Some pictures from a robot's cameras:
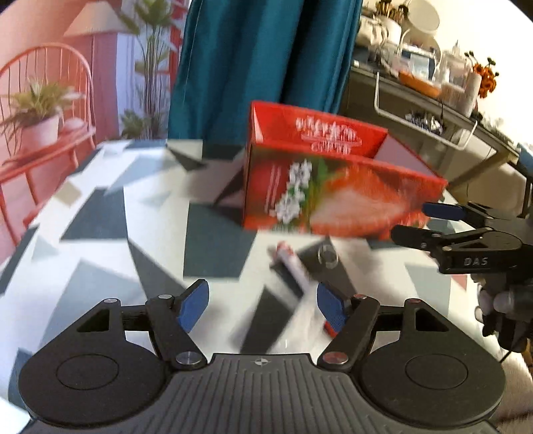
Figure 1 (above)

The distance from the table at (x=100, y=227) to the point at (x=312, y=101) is 20.7 inches.
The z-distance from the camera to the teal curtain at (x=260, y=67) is 17.7 inches.
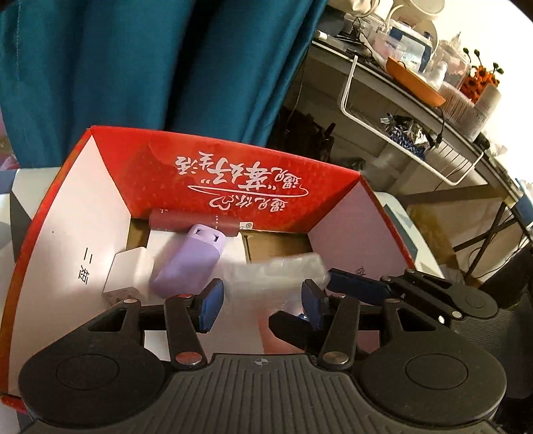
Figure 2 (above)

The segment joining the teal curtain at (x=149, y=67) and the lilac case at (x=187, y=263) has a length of 8.7 inches.
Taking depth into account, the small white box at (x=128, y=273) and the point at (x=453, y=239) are 63.3 inches apart.
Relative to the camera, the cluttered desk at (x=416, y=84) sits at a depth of 13.1 inches.
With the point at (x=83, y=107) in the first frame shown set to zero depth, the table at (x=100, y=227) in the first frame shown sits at -12.5 inches.
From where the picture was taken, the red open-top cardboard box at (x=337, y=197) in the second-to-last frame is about 12.3 inches away.
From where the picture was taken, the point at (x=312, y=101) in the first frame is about 21.5 inches away.
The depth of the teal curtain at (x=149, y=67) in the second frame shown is 8.6 inches.
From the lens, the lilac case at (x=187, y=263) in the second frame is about 8.3 inches away.
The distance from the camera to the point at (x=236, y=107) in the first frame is 20.5 inches.
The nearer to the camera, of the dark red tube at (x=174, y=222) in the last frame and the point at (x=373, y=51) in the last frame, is the dark red tube at (x=174, y=222) in the last frame.
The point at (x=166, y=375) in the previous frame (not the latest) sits 2.0 inches from the camera.
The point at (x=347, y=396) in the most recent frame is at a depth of 1.7 inches.
